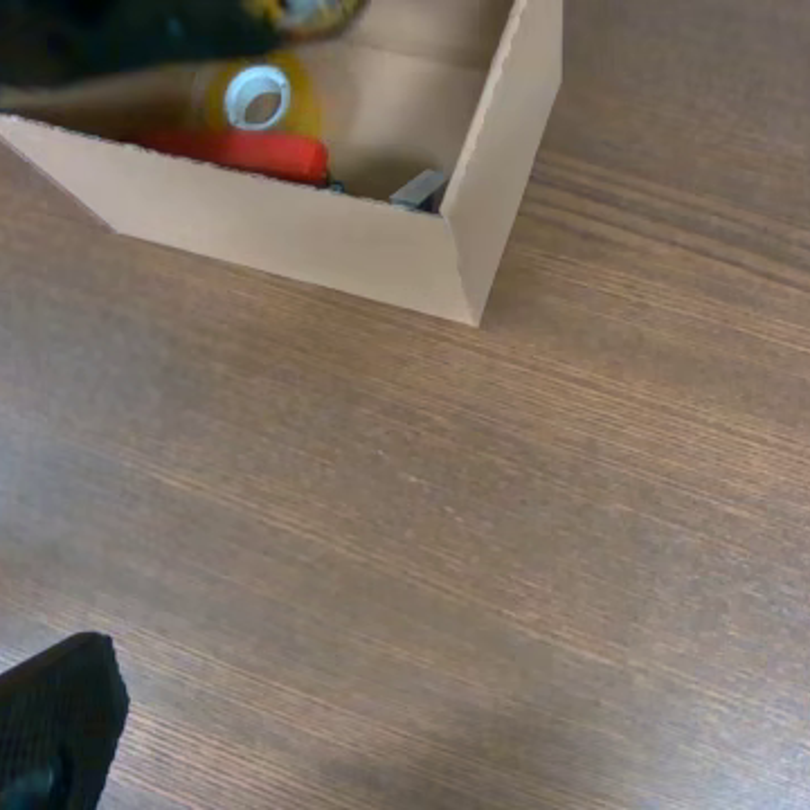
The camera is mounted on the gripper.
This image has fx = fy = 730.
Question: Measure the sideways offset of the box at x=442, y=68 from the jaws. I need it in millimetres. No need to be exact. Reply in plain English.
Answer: 18 millimetres to the left to line up with the box.

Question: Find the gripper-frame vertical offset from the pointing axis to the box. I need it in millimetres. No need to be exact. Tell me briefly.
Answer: A correction of 72 millimetres up.

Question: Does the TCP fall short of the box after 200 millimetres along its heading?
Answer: Yes

